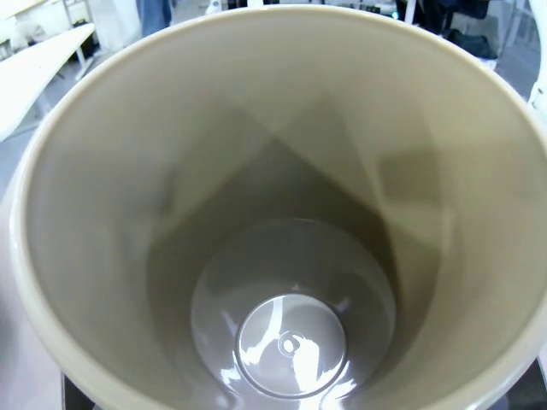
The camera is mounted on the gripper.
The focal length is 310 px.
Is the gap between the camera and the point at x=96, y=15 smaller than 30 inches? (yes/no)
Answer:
No
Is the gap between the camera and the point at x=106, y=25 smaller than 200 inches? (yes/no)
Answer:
Yes
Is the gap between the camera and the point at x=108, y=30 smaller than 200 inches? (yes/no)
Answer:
Yes
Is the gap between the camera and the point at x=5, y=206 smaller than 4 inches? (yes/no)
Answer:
No
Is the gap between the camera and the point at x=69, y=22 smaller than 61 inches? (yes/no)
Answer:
No
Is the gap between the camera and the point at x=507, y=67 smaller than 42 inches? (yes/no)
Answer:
No
